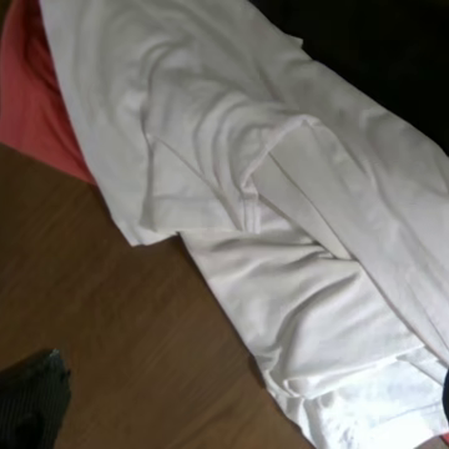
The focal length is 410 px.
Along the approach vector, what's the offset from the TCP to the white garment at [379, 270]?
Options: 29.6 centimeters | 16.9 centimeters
16.9 centimeters

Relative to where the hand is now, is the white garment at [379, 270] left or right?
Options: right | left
right

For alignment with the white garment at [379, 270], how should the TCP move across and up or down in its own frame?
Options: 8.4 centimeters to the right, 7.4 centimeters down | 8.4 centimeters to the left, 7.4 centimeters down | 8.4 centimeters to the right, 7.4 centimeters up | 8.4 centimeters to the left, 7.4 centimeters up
8.4 centimeters to the right, 7.4 centimeters down

